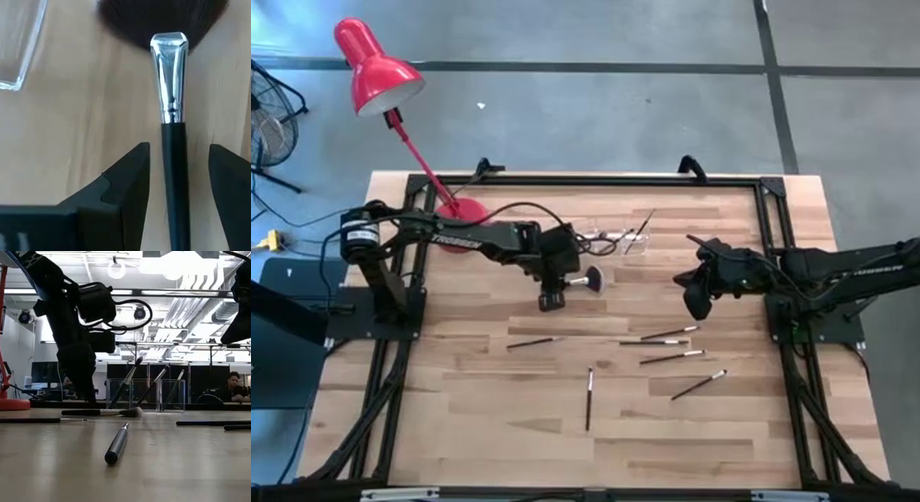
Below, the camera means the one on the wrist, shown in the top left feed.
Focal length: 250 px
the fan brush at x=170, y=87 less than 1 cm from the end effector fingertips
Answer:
No.
